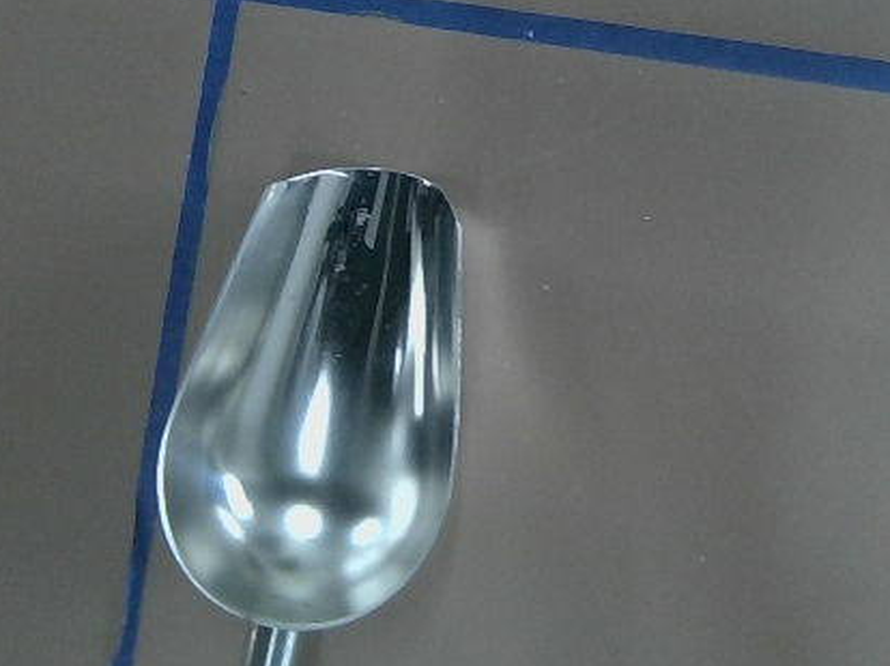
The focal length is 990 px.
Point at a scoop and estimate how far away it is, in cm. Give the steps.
Position in the image: (312, 426)
Opposite edges: (309, 175), (309, 630)
Size in pixels = 630 - 175 = 455 px
Real size ≈ 14.8 cm
Depth = focal length · real size / size in pixels = 990 · 14.8 / 455 = 32.2 cm
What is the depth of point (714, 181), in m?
0.33
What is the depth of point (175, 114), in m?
0.37
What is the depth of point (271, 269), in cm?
33.5
